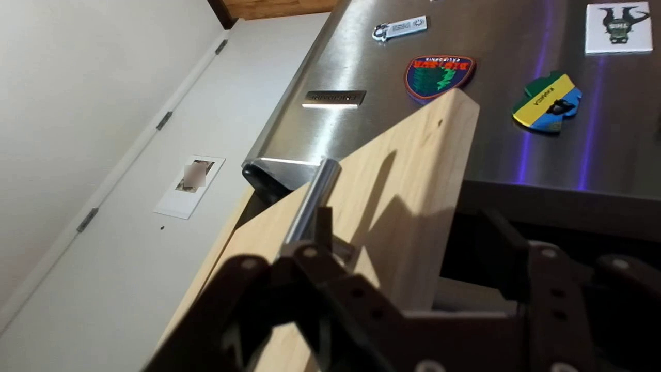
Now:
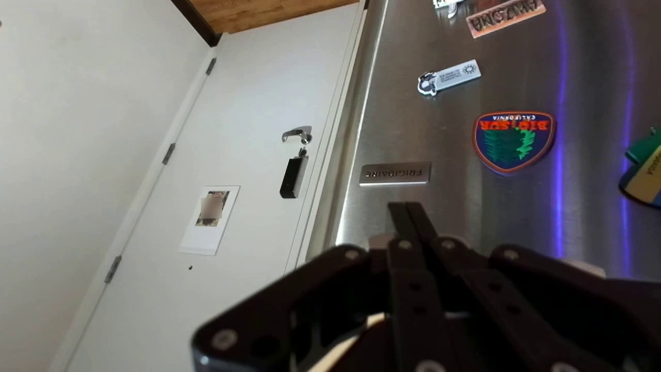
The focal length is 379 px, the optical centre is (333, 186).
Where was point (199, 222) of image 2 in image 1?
[179, 187]
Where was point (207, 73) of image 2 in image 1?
[216, 52]
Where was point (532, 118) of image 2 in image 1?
[456, 60]
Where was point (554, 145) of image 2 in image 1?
[471, 82]
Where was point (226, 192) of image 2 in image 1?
[211, 162]
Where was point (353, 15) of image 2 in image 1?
hidden
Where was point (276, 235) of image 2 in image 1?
hidden
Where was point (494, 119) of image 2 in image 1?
[427, 60]
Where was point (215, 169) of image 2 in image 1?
[205, 140]
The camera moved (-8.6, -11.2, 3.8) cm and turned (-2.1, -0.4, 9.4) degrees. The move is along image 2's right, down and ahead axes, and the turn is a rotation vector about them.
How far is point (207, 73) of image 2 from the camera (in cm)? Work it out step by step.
In image 1: (216, 52)
Lens distortion: small
Corrected for the turn = (216, 52) rotated by (2.1, 0.4, -9.4) degrees = (196, 58)
Shift in y = 58 - 73 = -15 px
Pixels from centre = 58 - 186 = -128 px
Depth = (focal length * move down - pixels from centre * move ahead) / shift = (379 * (-11.2) - (-128) * 3.8) / (-15) = (-4244.8 - (-486.4)) / (-15) = -3758.4 / (-15) = 250.6 cm
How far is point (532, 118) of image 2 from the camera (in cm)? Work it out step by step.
In image 1: (456, 60)
Lens distortion: small
Corrected for the turn = (456, 60) rotated by (2.1, 0.4, -9.4) degrees = (437, 25)
Shift in x = 437 - 532 = -95 px
Pixels from centre = 437 - 333 = 104 px
Depth = (focal length * move right - pixels from centre * move ahead) / shift = (379 * (-8.6) - 104 * 3.8) / (-95) = (-3259.4 - 395.2) / (-95) = -3654.6 / (-95) = 38.5 cm
